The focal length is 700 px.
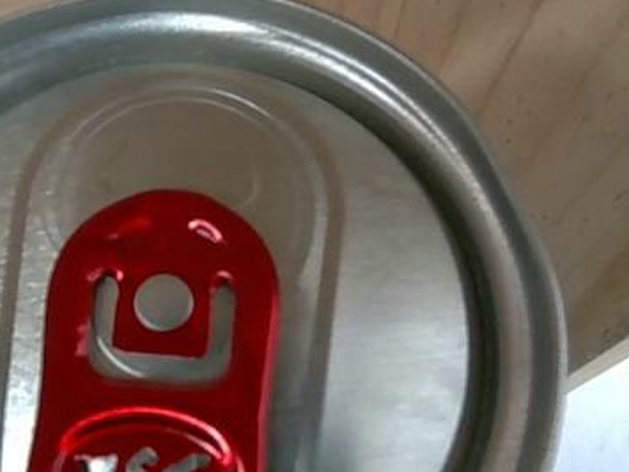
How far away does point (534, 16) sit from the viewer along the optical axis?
104 mm

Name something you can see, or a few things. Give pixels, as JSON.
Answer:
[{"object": "slim can", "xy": [163, 350]}]

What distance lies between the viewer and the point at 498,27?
11.2 centimetres

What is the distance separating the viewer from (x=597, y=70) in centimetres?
9.5

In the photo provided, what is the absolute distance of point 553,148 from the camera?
109mm

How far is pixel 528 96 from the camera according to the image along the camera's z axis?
111mm

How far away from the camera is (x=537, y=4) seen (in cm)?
10.2
